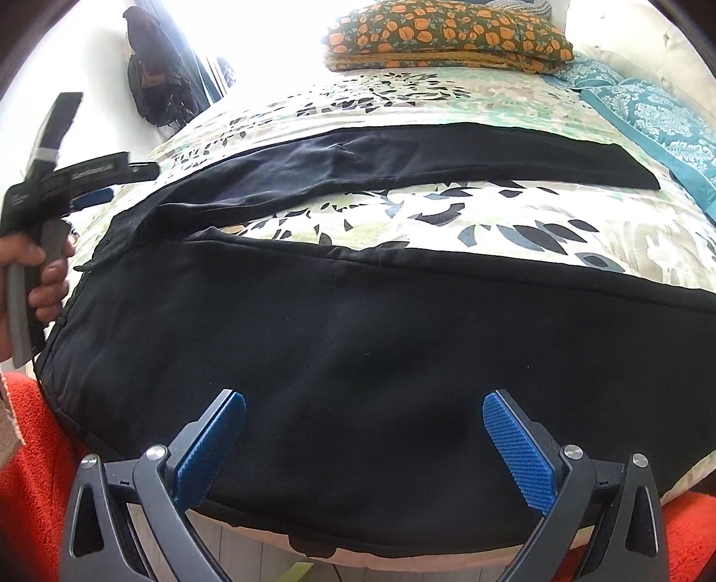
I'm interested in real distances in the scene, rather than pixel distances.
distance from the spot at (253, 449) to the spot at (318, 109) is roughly 60.6 centimetres
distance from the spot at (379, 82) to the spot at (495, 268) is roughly 74.9 centimetres
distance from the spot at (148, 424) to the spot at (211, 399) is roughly 6.4 centimetres
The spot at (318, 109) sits 50.6 centimetres from the camera.
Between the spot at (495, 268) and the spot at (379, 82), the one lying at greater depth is the spot at (379, 82).
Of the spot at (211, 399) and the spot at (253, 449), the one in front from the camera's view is the spot at (253, 449).
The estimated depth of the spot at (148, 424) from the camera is 14.1 centimetres.
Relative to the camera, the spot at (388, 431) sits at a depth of 12.4 centimetres.
